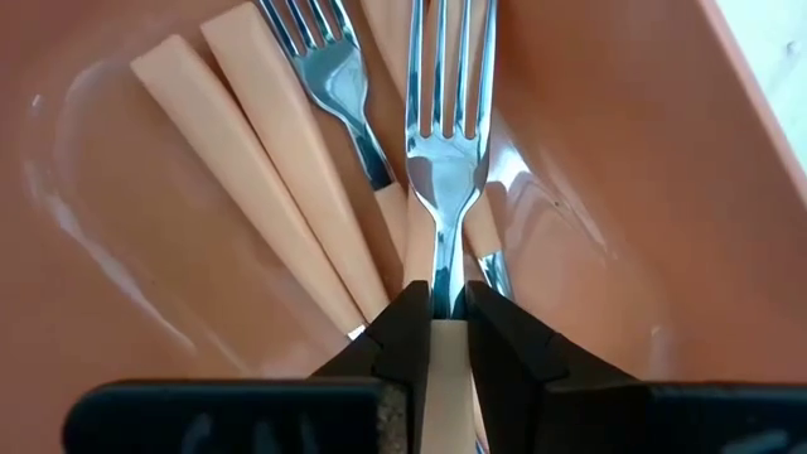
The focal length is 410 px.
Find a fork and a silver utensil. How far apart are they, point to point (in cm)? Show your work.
Fork: at (329, 68), depth ≈ 13.2 cm
Silver utensil: at (447, 159), depth ≈ 10.7 cm
Gap in the image plane ≈ 4.9 cm
Depth gap = 13.2 - 10.7 = 2.5 cm
Distance = sqrt(gap in the image plane^2 + depth gap^2) = sqrt(4.9^2 + 2.5^2) = 5.5 cm
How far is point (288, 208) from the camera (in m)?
0.136
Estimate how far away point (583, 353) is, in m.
0.067
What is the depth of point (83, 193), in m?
0.137
